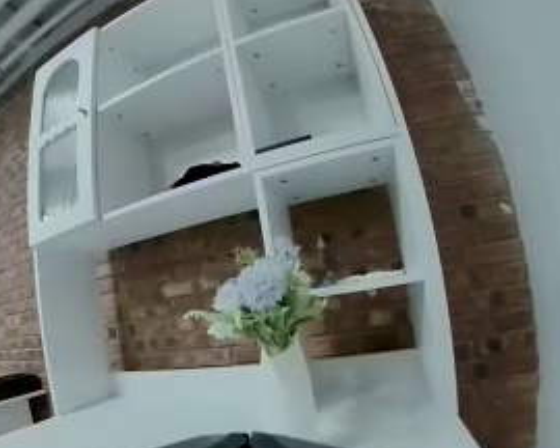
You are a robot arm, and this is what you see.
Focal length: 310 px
Depth reading at the spot at <38, 196>? 0.753 metres
The spot at <434, 54> and the spot at <285, 254>: which one is nearer to the camera? The spot at <285, 254>
Farther one, the spot at <523, 403> or the spot at <28, 386>? The spot at <28, 386>
Find the depth of the spot at <102, 303>. 1.007 metres
Need depth of the spot at <15, 420> from the camera. 0.850 metres
